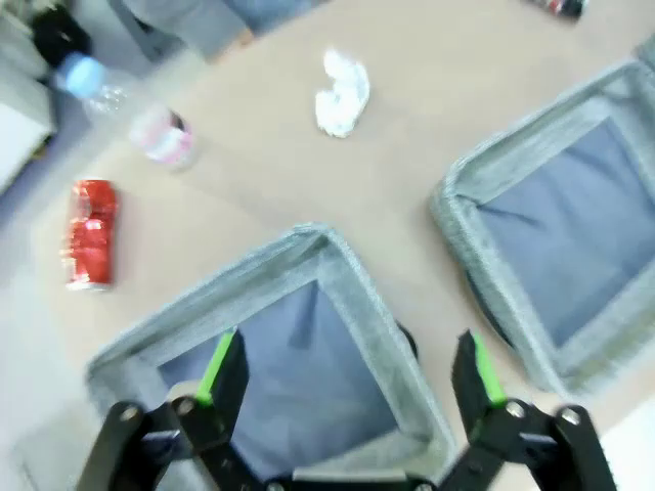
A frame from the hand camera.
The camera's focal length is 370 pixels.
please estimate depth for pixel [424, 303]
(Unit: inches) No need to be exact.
13
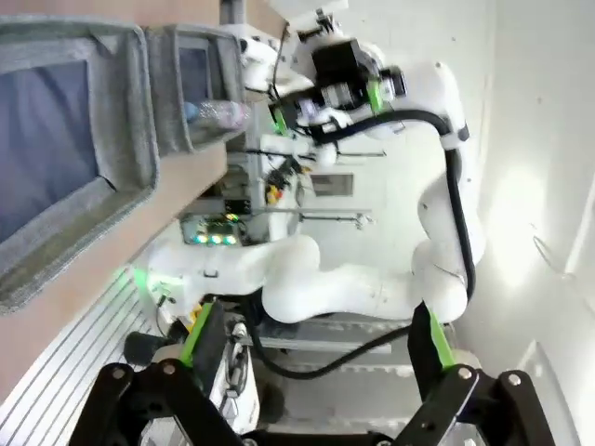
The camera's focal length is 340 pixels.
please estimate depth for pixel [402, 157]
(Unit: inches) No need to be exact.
118
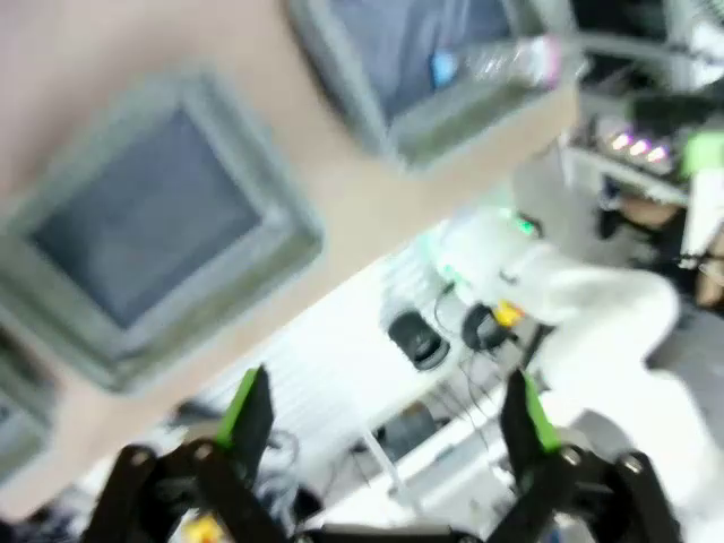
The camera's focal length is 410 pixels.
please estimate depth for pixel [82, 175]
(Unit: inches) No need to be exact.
12
